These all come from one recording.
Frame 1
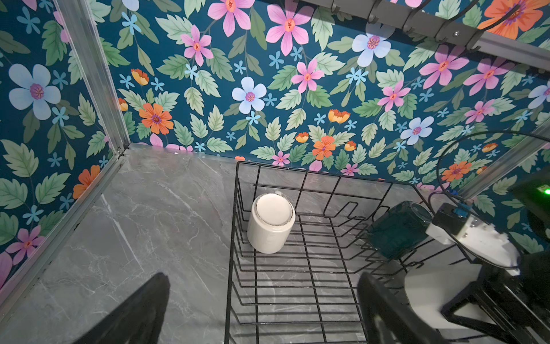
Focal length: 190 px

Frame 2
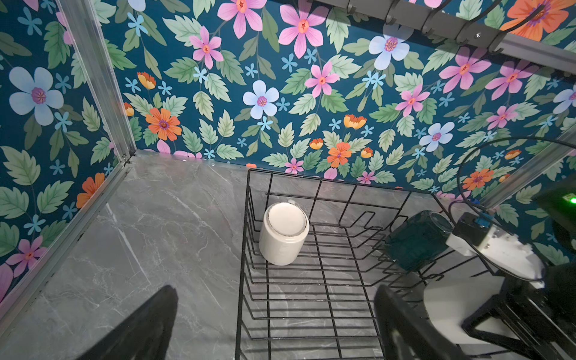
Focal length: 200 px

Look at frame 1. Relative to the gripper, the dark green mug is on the right.
